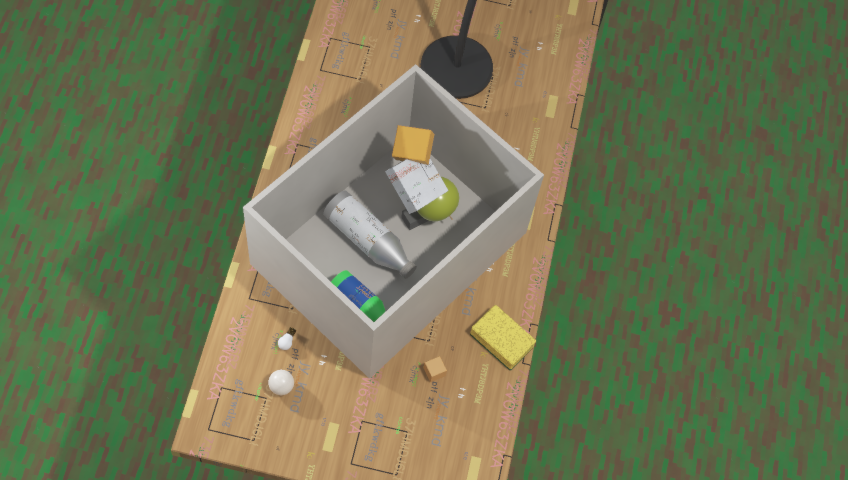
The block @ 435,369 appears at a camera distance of 2.24 m.
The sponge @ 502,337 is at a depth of 2.26 m.
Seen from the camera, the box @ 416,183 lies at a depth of 2.24 m.
